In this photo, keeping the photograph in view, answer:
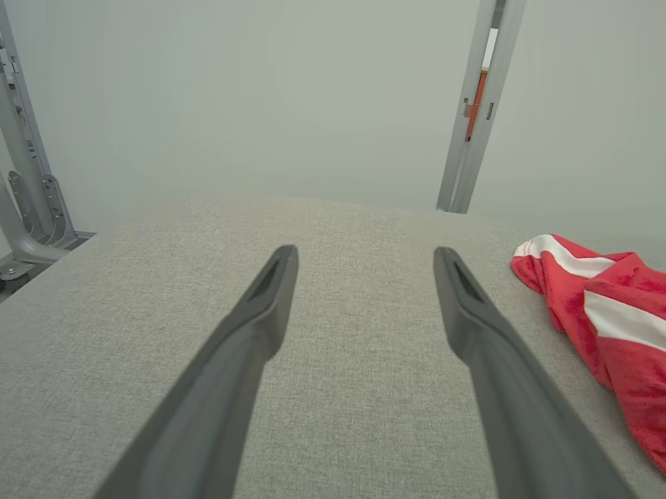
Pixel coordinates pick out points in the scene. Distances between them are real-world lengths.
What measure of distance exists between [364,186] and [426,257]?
0.48 metres

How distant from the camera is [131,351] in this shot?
0.859 ft

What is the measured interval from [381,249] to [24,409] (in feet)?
1.05

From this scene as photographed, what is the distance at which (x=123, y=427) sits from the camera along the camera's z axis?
0.21 metres

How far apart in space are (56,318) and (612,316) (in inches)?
17.27

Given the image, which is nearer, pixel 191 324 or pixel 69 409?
pixel 69 409

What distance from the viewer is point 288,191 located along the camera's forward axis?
33.61 inches

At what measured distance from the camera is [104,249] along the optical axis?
391 millimetres

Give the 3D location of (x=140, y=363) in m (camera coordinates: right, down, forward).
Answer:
(-0.139, 0.082, 0.253)

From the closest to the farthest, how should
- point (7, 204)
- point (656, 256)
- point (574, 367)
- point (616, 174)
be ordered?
point (574, 367) → point (656, 256) → point (616, 174) → point (7, 204)

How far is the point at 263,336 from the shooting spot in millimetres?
80

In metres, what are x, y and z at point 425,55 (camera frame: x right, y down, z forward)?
(0.190, -0.400, 0.662)

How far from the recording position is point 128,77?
754 millimetres

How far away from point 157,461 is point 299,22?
2.559 ft

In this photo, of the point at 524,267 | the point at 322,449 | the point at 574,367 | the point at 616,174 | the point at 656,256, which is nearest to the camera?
the point at 322,449

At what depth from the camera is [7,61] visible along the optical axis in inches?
29.54

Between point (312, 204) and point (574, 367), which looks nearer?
point (574, 367)

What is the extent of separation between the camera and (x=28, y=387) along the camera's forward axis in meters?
0.23

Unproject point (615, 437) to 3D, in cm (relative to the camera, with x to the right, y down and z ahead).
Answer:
(18.9, 12.7, 21.0)

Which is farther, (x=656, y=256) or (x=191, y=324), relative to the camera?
(x=656, y=256)

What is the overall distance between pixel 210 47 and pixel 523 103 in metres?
0.67

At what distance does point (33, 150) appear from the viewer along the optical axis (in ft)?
2.83

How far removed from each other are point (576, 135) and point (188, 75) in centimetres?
86.3
